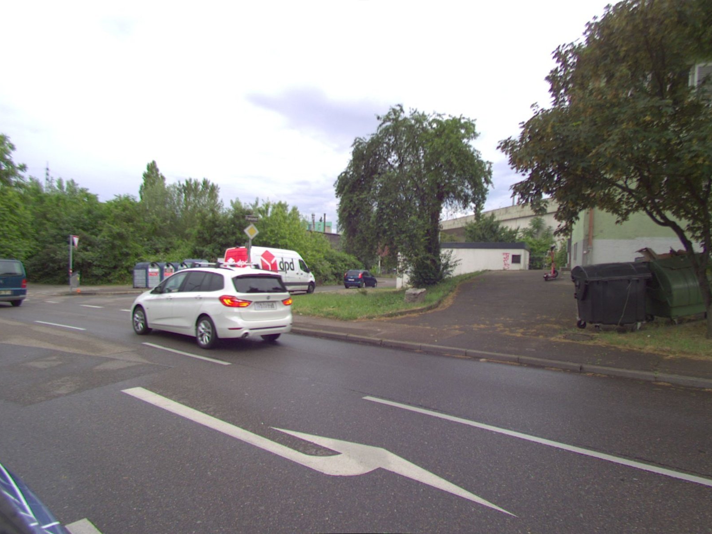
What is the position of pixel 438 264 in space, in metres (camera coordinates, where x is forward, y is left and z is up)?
(18.05, -3.36, 0.12)

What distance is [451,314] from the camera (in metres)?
12.4

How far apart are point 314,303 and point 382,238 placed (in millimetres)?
7291

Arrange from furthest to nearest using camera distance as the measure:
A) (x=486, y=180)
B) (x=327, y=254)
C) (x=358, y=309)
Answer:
(x=327, y=254) → (x=486, y=180) → (x=358, y=309)

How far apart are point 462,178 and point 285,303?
933 cm

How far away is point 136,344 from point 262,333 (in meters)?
3.39

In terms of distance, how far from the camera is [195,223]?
4255cm

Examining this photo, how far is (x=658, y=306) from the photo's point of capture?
945cm

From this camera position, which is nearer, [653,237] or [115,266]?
[653,237]

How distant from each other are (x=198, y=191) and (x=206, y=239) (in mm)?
10285

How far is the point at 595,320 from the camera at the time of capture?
30.2 feet

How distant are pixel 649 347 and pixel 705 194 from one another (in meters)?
3.16

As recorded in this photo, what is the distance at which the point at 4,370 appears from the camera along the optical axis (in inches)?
269

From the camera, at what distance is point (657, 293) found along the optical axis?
922cm

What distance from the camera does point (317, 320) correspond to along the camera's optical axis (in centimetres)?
899

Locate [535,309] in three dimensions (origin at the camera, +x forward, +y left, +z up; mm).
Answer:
(12135, -4942, -1137)

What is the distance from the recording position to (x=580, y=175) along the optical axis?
341 inches

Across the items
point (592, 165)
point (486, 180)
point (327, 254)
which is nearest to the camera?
point (592, 165)

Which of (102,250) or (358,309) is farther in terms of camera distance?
(102,250)

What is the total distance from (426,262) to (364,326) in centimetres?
736

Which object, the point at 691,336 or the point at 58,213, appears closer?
the point at 691,336

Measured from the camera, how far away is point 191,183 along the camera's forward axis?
42.0 m

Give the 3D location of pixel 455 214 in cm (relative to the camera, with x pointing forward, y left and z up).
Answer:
(2125, -477, 246)
